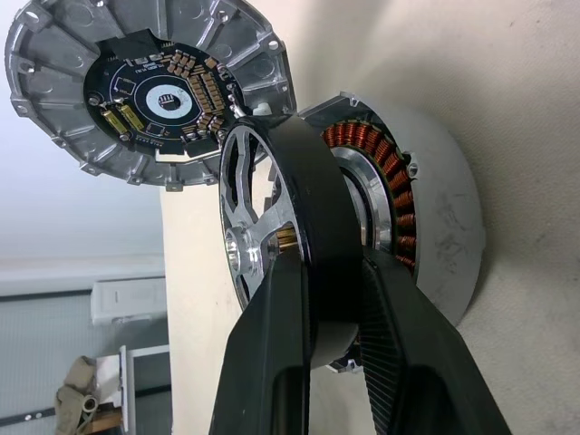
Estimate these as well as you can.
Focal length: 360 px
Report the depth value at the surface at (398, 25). 134 millimetres
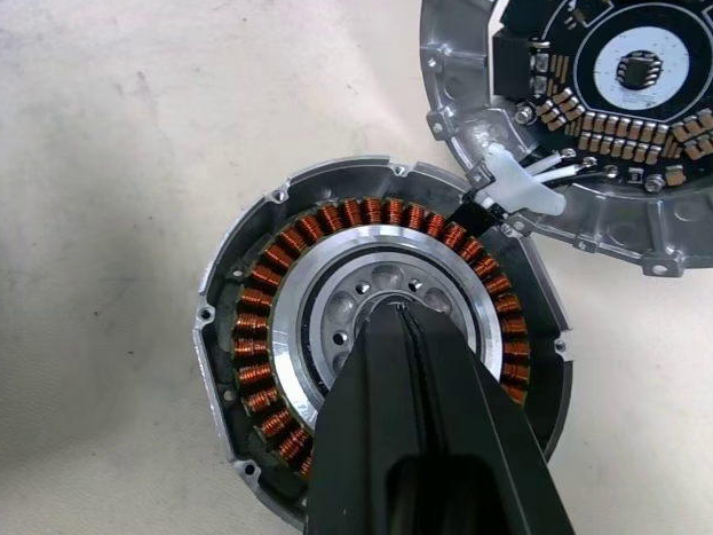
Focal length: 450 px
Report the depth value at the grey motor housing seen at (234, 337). 106 millimetres
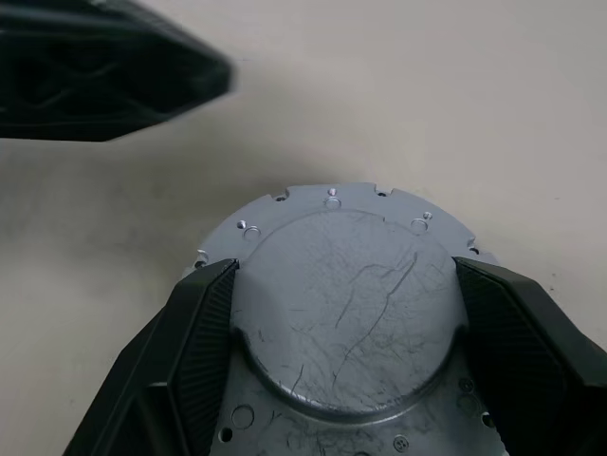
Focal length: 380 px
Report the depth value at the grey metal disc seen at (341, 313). 87 millimetres
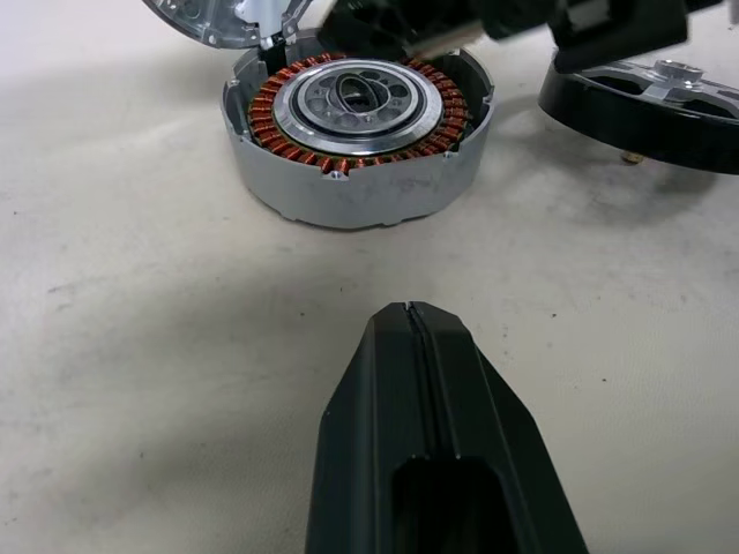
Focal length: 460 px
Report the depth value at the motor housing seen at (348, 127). 151 millimetres
